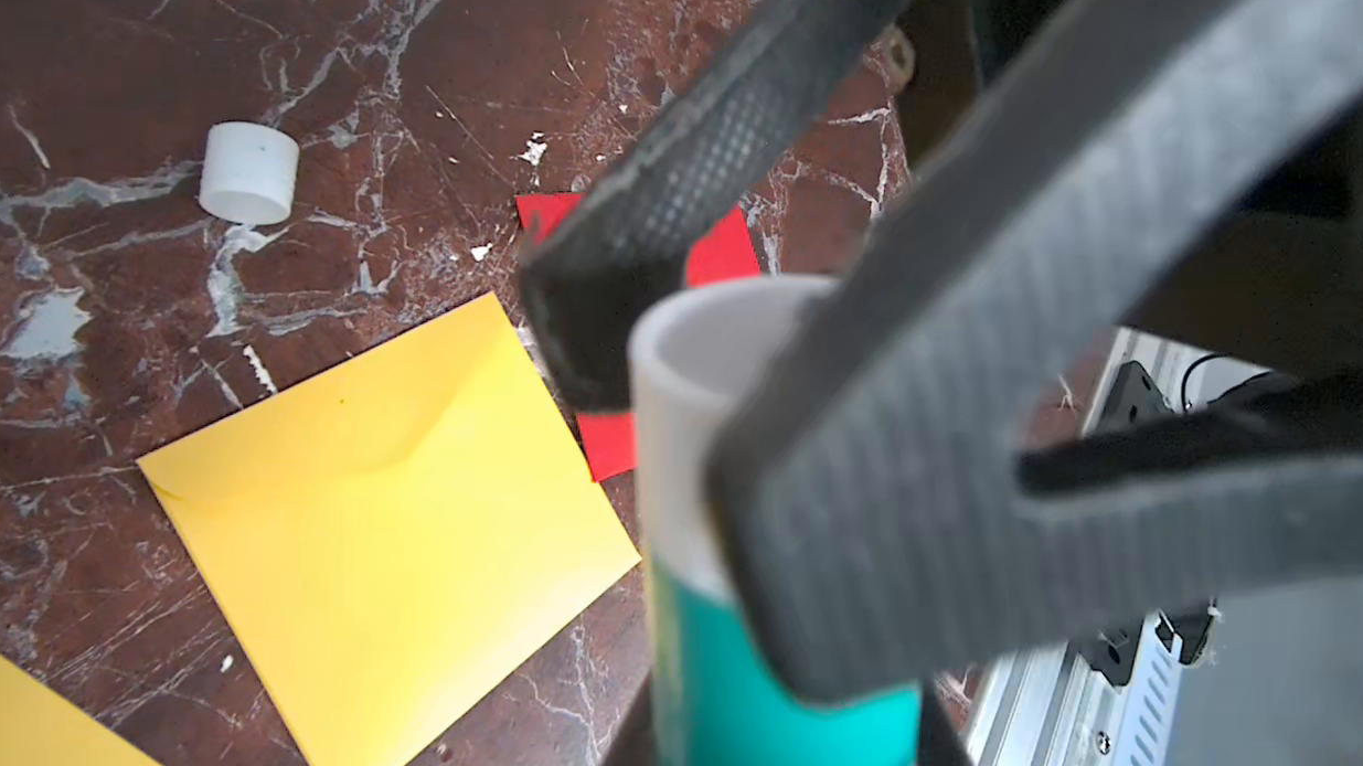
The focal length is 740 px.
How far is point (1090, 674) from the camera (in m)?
0.404
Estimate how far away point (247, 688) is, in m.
0.204
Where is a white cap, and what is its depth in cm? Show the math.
Pixel: (252, 158)
Endpoints: (240, 223), (257, 125)
Apparent size = √((257 − 240)² + (223 − 125)²) = 99 px
True size ≈ 2.9 cm
Distance = focal length × true size / apparent size = 740 × 2.9 / 99 = 21.7 cm
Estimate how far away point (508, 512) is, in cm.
25.8
